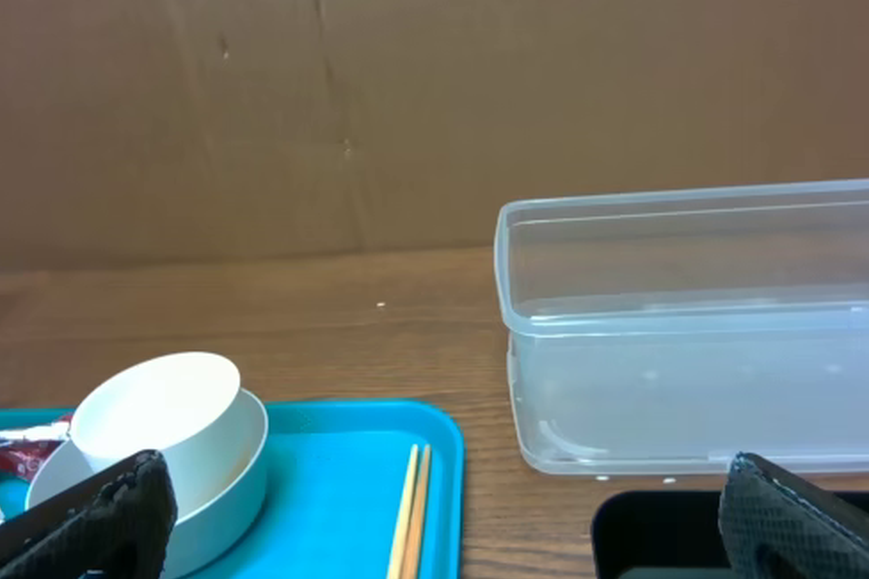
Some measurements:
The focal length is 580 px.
(1) Which way must you shift to be aligned with the white cup near (167, 407): left or right?
a) left
b) right
Solution: a
(2) What lateral offset separates the small white dish near (210, 528) from the gripper's fingertips?
a) 12 cm left
b) 12 cm right
Solution: a
